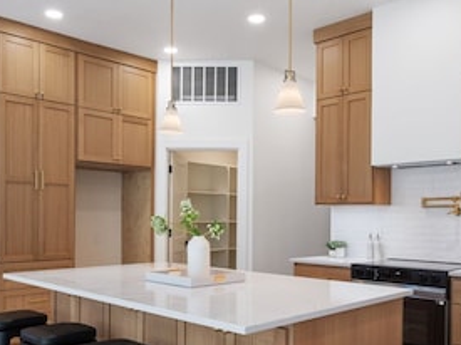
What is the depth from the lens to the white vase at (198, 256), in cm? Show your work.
Edges: (198, 235), (198, 278)
Actual size parallel to the image plane ≈ 22.8 cm
Size in pixels = 278 - 235 = 43 px
Focal length ≈ 510 px
Depth = focal length × actual size / size in pixels = 510 × 22.8 / 43 = 270.4 cm
